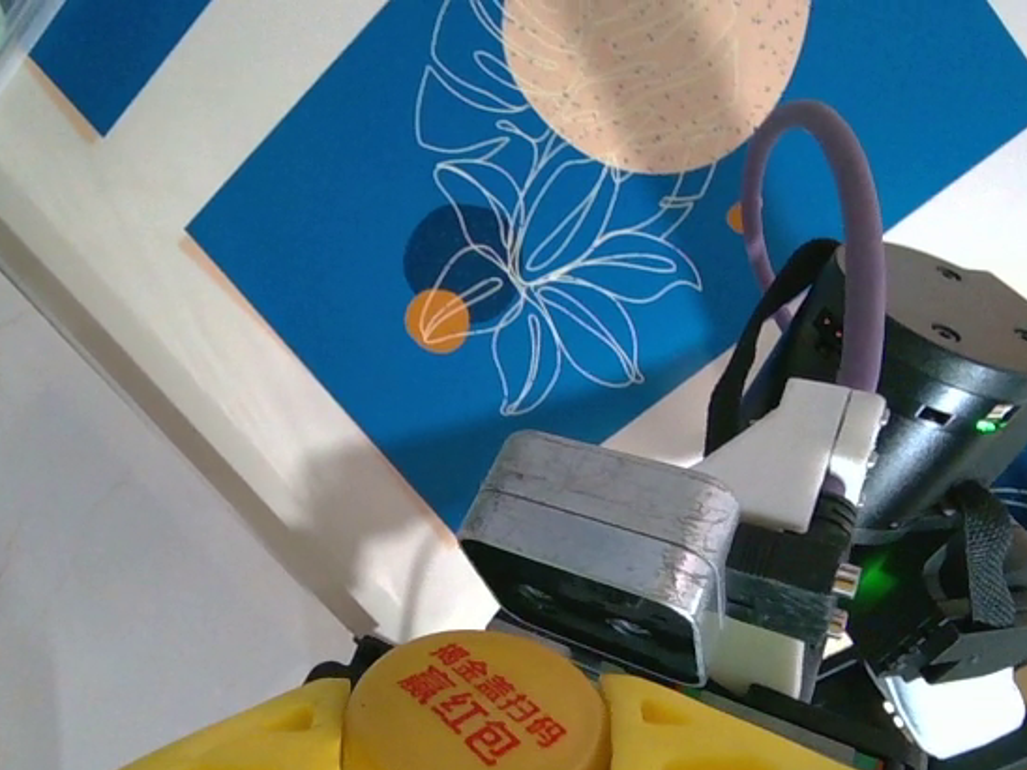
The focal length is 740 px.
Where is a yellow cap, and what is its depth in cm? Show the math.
Pixel: (473, 731)
Edge pixels: (343, 765), (608, 765)
Size in pixels = 608 - 343 = 265 px
True size ≈ 2.9 cm
Depth = focal length * true size / size in pixels = 740 * 2.9 / 265 = 8.1 cm
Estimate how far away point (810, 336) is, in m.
0.177
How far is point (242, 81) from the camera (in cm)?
65.7
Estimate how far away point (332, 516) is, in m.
0.782
